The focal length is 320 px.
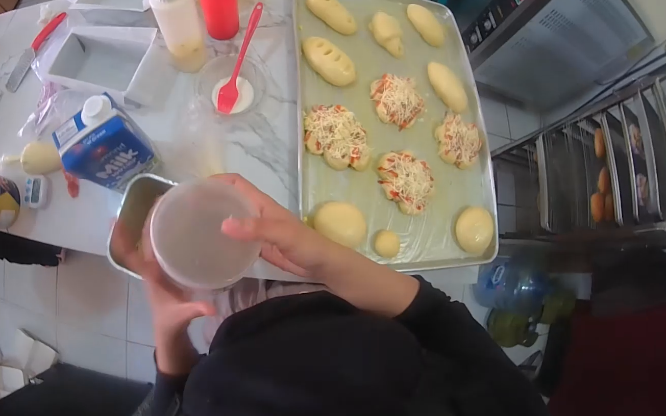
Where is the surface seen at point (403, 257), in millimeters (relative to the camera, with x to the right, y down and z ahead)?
(127, 88, 546)

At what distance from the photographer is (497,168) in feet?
4.943

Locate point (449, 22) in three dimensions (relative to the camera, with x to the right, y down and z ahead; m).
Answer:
(0.310, -0.432, 0.629)

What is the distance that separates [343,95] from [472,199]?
0.331 meters

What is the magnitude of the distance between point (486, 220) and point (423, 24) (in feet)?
1.427

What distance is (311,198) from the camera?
52.9cm

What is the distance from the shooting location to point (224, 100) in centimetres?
47.3

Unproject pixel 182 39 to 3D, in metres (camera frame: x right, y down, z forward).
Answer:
(-0.216, -0.257, 0.383)

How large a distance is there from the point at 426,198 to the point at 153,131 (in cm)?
50.0

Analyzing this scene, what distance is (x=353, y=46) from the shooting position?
1.888 feet

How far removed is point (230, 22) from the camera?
480mm

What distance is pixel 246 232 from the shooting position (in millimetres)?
227

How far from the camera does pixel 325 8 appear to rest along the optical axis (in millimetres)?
526

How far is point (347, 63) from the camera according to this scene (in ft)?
1.730

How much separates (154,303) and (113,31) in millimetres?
481

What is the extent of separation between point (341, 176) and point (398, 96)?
18.2 centimetres

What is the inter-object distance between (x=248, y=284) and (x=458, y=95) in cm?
55.7

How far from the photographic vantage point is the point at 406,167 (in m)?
0.529
